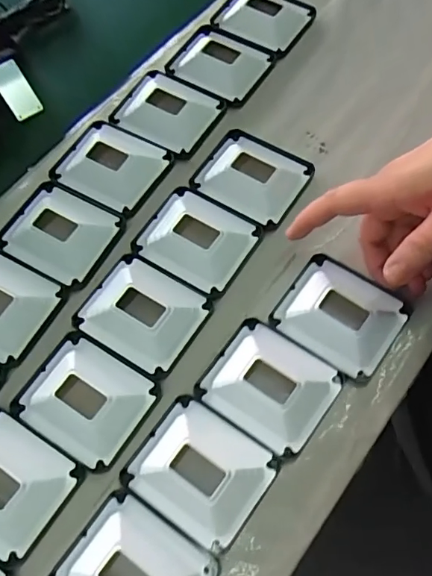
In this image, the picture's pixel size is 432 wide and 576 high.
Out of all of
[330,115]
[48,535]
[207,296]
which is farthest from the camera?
[330,115]

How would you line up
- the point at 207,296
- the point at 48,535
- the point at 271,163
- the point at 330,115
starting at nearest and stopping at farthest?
the point at 48,535 → the point at 207,296 → the point at 271,163 → the point at 330,115

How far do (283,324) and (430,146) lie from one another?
0.140m

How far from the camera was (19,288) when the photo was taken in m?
0.345

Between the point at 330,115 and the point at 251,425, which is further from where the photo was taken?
the point at 330,115

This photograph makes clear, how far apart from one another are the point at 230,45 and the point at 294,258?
21.2cm

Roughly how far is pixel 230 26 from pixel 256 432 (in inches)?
14.41

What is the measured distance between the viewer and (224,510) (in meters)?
0.262

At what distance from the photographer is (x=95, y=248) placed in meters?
0.356

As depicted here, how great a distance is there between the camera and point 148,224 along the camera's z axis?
37.0 centimetres

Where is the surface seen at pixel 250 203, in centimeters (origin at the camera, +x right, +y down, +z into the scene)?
(2.7, -6.3, 36.4)

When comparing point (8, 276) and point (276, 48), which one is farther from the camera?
point (276, 48)

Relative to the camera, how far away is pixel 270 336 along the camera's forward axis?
0.319m

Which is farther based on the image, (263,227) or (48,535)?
(263,227)

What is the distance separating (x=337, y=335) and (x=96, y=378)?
6.31 inches

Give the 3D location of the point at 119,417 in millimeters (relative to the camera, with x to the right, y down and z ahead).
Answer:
(-61, 82, 297)

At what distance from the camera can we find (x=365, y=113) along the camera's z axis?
1.372 feet

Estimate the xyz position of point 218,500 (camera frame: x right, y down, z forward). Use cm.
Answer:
(0.2, 12.2, 26.2)

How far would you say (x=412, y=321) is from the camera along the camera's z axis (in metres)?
0.313

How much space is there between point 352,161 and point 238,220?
0.364ft

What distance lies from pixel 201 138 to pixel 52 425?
0.248 m

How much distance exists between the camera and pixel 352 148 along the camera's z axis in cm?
39.5

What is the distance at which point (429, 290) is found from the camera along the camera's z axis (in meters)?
0.324
